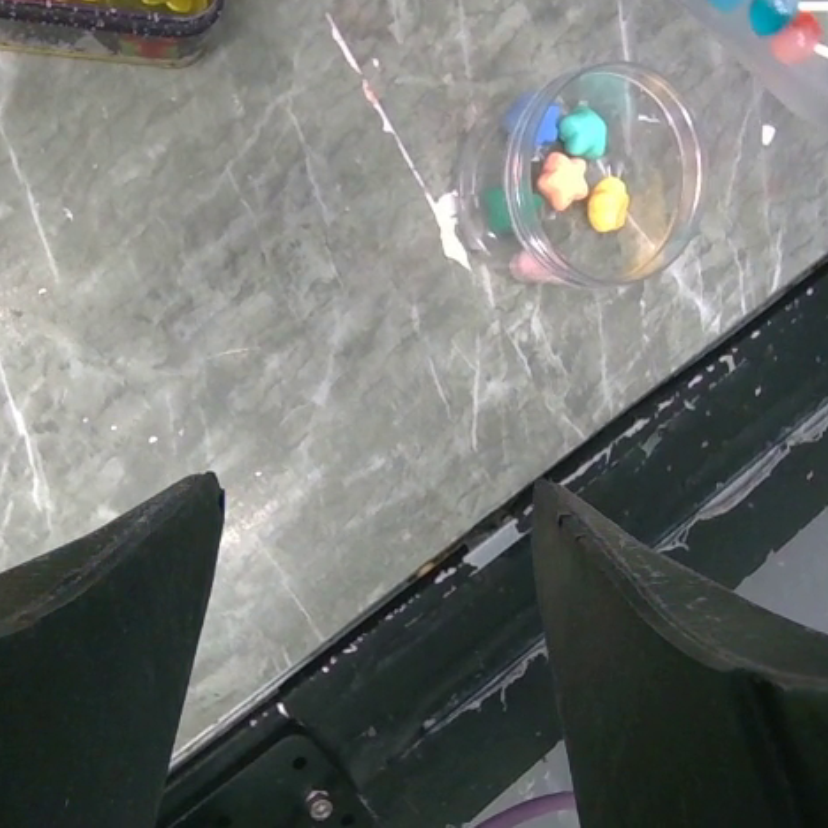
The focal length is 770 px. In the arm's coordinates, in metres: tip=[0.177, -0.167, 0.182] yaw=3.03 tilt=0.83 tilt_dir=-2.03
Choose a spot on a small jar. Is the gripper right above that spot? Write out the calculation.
Small jar: at (540, 243)
Spot straight below the gripper: (243, 404)
Offset right in the picture ≈ 0.122 m
Offset up in the picture ≈ 0.068 m
Picture right, in the arm's axes = (cos(yaw), sin(yaw)) = (cos(3.03), sin(3.03)) = (-0.994, 0.111)
Picture up, in the arm's axes = (-sin(yaw), cos(yaw)) = (-0.111, -0.994)
Move = offset right × picture right + offset up × picture up = 0.122 × (-0.994, 0.111) + 0.068 × (-0.111, -0.994) = (-0.129, -0.054) m
Target = tip + move = (0.177, -0.167) + (-0.129, -0.054) = (0.048, -0.221) m
Distance to move = √((-0.129)² + (-0.054)²) = 0.140 m
Lined up (within 0.02 m)? 0.140 ≥ 0.02, so no
